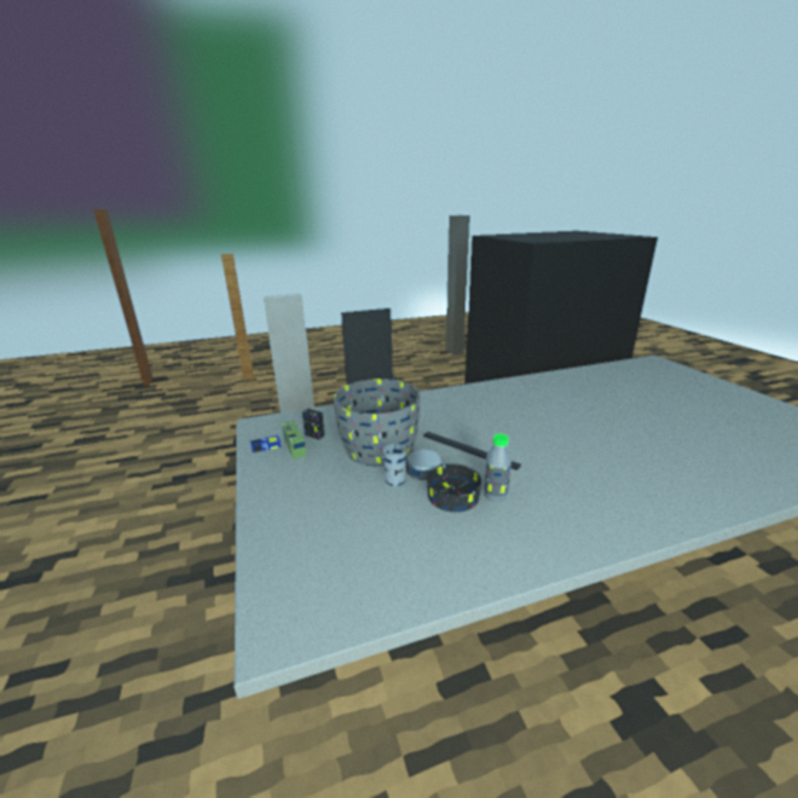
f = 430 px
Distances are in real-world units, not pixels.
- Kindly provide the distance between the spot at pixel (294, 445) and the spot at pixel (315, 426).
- 10.1 cm
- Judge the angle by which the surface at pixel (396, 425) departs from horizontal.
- 88 deg
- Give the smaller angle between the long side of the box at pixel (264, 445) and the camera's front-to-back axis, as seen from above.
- 69 deg
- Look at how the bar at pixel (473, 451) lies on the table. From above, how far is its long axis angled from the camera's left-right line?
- 38 deg
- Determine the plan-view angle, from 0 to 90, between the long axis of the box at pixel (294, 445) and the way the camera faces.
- 25 deg
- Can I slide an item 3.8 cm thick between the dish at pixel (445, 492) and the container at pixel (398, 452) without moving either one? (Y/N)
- Y
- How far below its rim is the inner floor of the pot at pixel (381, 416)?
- 15.0 cm
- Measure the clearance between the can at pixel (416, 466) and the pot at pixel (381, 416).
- 1.6 cm
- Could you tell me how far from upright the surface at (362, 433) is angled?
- 4 deg
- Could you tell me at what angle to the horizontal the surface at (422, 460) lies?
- 2 deg
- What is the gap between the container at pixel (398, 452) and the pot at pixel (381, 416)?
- 2.1 cm
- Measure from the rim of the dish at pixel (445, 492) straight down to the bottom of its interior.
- 3.7 cm
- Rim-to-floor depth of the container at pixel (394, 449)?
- 7.6 cm
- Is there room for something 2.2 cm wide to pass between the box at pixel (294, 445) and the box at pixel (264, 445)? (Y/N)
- N
